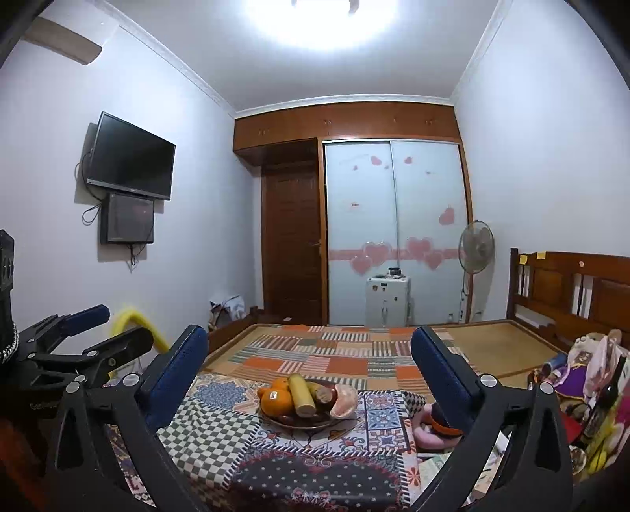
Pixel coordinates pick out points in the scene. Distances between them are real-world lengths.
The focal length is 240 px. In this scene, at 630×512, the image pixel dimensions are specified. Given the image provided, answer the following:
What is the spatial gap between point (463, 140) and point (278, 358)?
263.9cm

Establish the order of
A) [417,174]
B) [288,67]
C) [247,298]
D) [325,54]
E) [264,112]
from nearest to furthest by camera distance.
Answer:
[325,54] < [288,67] < [417,174] < [264,112] < [247,298]

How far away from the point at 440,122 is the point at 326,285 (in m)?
2.177

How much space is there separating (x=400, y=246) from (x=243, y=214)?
1877mm

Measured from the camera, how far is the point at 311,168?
301.2 cm

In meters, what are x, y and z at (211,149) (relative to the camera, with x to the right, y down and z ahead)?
(-0.962, -1.126, 2.131)

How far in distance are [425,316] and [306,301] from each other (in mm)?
1482

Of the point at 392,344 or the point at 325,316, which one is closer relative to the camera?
the point at 392,344

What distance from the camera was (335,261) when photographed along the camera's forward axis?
2.410 metres

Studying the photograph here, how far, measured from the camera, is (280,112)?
2.419 metres

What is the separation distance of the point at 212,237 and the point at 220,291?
21.48 inches

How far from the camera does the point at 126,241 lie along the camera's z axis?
3.765 ft

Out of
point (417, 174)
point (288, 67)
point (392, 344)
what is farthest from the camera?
point (417, 174)

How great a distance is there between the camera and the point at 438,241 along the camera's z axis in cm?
214.2

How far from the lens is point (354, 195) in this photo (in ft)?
7.652

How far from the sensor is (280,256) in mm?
3153

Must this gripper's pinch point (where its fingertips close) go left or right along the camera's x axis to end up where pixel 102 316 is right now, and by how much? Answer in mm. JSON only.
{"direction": "left", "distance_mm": 208}

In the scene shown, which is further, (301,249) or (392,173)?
(301,249)

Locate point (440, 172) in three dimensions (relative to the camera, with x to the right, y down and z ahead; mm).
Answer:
(1349, -909, 2099)

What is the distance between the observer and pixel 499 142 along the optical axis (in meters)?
1.288

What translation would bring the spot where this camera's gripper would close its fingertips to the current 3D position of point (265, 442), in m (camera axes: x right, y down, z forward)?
(-0.076, 0.285, 0.212)

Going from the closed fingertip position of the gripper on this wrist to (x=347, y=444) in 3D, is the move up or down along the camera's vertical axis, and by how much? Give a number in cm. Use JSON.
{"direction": "down", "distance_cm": 28.4}

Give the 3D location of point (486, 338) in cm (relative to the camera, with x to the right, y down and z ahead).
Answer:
(104.7, 44.7, 109.1)

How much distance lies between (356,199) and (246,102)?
1.687 meters

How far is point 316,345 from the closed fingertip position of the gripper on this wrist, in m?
1.228

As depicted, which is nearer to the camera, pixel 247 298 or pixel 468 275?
pixel 468 275

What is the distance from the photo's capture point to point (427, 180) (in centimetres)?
213.7
